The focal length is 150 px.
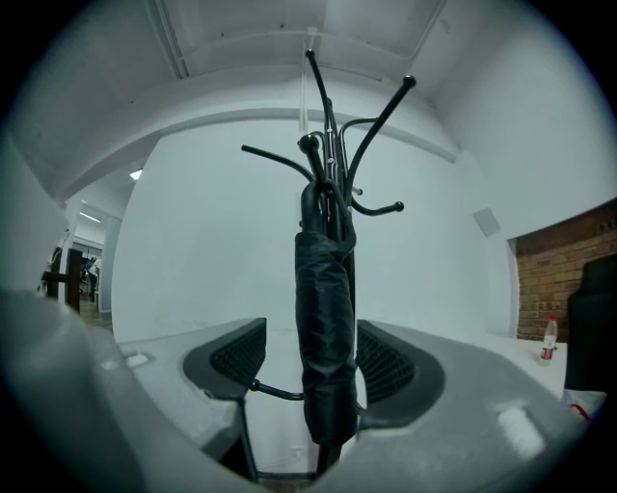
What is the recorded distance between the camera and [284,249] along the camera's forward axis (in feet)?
1.81

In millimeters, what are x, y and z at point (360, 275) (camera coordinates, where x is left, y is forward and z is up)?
(-202, 556, -120)

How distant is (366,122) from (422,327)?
85.8 cm

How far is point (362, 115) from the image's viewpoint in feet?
2.49

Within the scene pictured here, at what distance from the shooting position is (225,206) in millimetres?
570

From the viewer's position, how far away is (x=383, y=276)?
565 millimetres

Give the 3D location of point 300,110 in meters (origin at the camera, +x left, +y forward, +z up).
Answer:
(0.056, 0.699, 0.832)

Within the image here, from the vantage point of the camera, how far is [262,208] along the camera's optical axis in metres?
0.58

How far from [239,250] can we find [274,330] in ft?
1.07

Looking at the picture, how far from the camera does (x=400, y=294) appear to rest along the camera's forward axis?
55.5 cm

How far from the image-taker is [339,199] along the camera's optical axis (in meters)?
0.18

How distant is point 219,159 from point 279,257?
2.045 ft

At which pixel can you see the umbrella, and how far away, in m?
[327, 309], 0.136 m

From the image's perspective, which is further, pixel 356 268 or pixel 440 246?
pixel 440 246

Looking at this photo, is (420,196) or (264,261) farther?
(420,196)

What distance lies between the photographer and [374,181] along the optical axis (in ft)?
2.25

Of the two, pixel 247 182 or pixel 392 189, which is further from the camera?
pixel 392 189

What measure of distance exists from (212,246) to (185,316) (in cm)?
31.2
